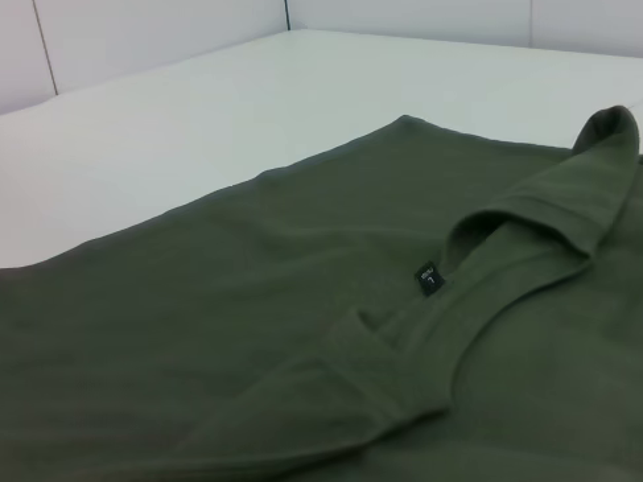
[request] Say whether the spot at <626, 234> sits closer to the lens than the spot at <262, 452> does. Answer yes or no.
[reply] No
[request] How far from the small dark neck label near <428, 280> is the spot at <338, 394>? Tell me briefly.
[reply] Around 0.109 metres.
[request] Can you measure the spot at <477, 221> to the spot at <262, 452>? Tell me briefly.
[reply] Estimated: 0.222 metres.
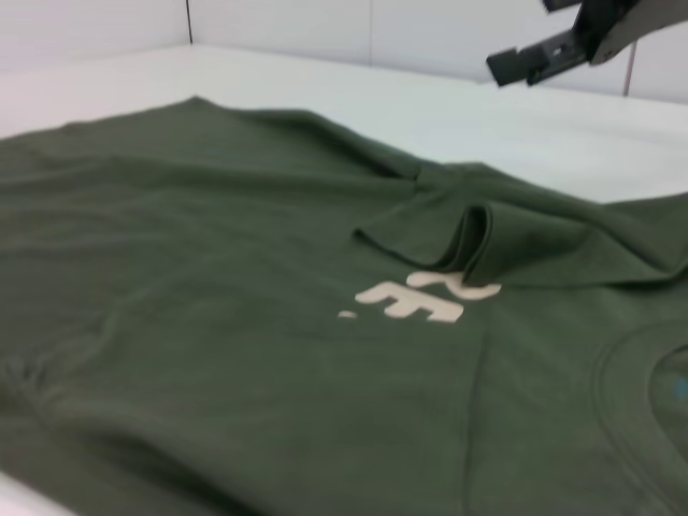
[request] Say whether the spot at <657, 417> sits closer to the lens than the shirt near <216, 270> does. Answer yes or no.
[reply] Yes
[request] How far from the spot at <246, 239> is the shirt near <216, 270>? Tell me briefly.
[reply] Around 0.048 metres.
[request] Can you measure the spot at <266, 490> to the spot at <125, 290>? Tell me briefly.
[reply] Estimated: 0.178 metres.
